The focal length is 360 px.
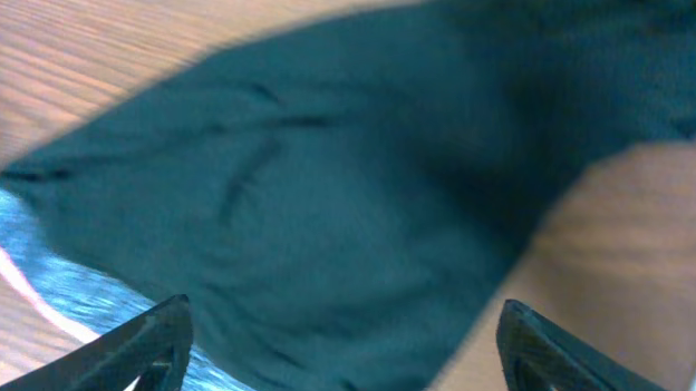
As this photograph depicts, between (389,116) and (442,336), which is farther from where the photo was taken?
(389,116)

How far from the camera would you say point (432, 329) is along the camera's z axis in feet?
0.835

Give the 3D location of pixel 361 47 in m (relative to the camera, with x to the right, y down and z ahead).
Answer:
(0.011, -0.122, 0.297)

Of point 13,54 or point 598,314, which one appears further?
point 13,54

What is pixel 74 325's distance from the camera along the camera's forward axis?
0.261 metres

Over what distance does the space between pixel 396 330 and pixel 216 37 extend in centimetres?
27.6

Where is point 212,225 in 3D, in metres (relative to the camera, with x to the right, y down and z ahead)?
(-0.102, 0.023, 0.272)

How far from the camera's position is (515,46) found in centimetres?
29.2

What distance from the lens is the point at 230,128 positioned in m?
0.286

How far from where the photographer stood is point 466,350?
0.824 feet

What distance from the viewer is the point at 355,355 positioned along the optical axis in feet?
0.827

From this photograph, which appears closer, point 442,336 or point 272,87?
point 442,336

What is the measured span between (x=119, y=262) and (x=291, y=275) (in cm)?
13.0

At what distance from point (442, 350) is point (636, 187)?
189mm

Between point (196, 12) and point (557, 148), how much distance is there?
0.317 m

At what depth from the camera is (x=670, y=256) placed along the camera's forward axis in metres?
0.259

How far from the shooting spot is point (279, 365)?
0.826ft

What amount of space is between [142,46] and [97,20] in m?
0.050

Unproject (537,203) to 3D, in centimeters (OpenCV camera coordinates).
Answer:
(14.1, 0.6, 26.9)

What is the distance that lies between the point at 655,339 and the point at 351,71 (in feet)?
0.959

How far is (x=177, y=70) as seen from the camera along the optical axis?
299mm
